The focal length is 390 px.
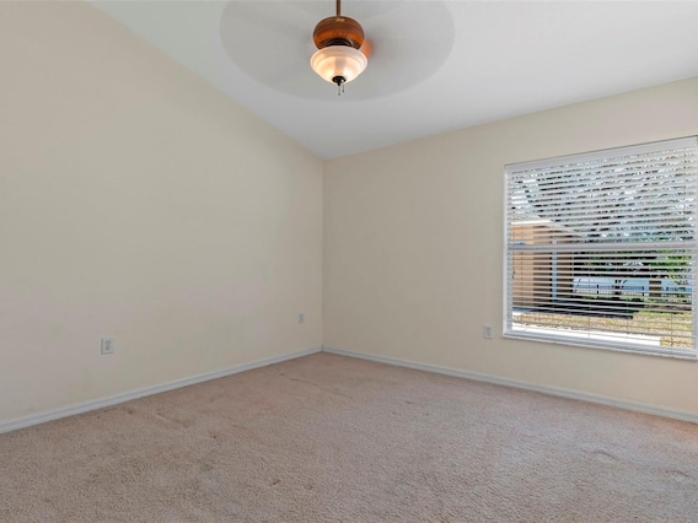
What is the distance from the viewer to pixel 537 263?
130 inches

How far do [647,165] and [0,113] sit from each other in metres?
4.36

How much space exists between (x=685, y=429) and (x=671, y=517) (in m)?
1.18

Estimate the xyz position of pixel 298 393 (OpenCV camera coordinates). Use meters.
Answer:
(-0.42, 1.08, 3.17)

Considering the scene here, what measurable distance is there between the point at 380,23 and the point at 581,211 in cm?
209

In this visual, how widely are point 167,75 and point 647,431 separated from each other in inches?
173

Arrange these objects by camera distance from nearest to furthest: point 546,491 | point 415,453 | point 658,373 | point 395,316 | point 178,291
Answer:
point 546,491, point 415,453, point 658,373, point 178,291, point 395,316

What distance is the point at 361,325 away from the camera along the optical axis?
4348mm

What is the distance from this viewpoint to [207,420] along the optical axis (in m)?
2.60

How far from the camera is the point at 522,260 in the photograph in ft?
11.1

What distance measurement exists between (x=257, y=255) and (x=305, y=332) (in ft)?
3.65

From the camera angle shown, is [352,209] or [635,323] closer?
[635,323]

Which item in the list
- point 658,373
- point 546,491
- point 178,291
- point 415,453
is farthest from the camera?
point 178,291

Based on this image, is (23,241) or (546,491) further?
(23,241)

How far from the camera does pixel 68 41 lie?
269 cm

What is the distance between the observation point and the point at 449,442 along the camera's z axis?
7.54ft

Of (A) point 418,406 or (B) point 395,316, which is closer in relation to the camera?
(A) point 418,406

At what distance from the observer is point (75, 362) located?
2.72m

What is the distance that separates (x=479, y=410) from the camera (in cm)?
280

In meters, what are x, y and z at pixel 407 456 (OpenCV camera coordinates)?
(0.32, 1.08, 2.14)

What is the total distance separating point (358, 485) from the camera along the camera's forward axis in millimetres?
1851

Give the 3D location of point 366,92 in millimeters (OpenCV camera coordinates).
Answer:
(148, -1404, 3211)

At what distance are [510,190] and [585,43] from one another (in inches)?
49.1
